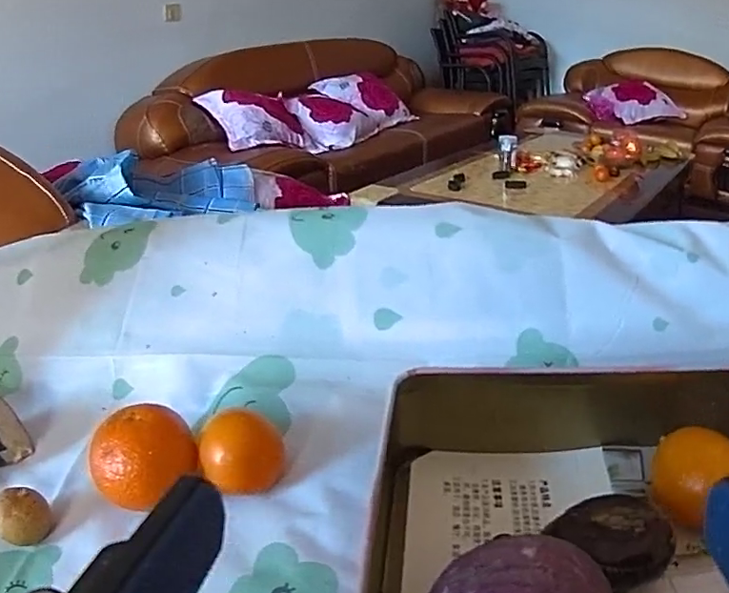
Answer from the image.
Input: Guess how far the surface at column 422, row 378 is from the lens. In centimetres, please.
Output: It's roughly 21.7 centimetres from the lens.
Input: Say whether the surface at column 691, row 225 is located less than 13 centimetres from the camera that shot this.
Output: No.
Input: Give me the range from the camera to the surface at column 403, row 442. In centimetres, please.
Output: Around 23.3 centimetres.
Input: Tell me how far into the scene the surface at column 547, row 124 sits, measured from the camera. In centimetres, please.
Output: It's roughly 324.8 centimetres from the lens.
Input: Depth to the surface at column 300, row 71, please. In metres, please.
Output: 2.958 metres.
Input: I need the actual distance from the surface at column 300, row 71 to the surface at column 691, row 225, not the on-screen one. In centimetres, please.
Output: Approximately 294.2 centimetres.
